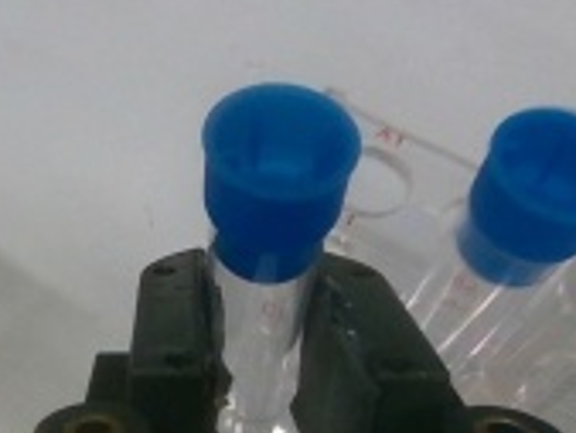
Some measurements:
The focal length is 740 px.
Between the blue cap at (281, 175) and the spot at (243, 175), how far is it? 0.4cm or so.
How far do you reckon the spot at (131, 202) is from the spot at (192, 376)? Approximately 15.3cm.
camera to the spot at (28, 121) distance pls About 23.3cm.
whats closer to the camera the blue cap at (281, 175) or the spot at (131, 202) I'd say the blue cap at (281, 175).
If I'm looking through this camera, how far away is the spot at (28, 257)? 20.2cm, roughly.
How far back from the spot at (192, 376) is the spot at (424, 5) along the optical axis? About 22.8cm.
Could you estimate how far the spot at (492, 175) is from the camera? 9.0cm from the camera.
